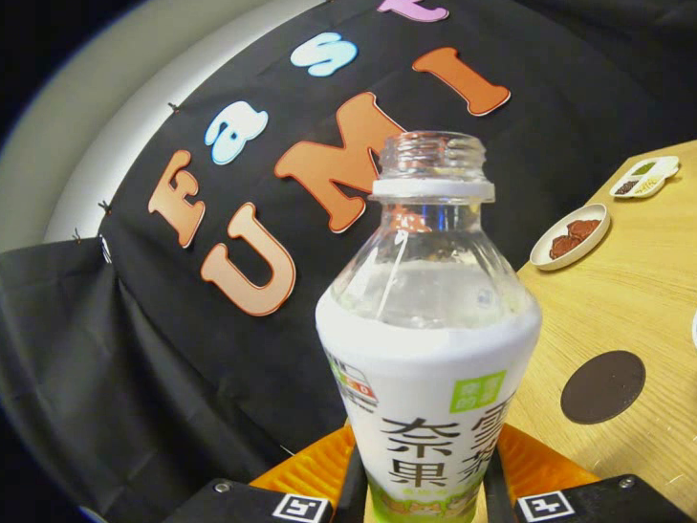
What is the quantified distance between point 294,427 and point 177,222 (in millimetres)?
752

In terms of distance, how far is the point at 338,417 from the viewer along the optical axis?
0.753 meters

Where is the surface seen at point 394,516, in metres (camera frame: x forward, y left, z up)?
(0.094, -0.010, -0.130)

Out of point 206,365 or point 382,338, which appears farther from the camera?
point 206,365

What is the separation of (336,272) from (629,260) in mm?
589

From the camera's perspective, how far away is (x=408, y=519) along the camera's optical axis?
0.090m

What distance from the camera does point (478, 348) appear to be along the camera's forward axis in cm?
5.6

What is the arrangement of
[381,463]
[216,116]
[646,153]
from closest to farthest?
1. [381,463]
2. [646,153]
3. [216,116]

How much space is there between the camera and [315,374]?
2.477 feet

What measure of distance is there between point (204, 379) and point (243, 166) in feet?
2.224

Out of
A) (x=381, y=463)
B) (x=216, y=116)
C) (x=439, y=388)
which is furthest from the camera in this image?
(x=216, y=116)

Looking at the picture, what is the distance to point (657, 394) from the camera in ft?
0.438

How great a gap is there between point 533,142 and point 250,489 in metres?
0.830

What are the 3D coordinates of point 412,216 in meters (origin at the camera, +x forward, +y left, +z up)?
(0.072, -0.015, 0.012)

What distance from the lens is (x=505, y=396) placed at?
0.214ft

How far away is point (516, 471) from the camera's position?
0.233 ft

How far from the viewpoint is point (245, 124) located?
766 millimetres

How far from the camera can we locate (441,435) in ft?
0.215

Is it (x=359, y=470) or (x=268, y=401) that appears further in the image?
(x=268, y=401)

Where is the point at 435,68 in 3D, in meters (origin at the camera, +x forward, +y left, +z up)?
(0.655, -0.182, 0.592)

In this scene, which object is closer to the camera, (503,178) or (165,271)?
(503,178)

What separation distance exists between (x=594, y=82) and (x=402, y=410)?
3.439ft

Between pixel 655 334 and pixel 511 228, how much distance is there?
0.494m
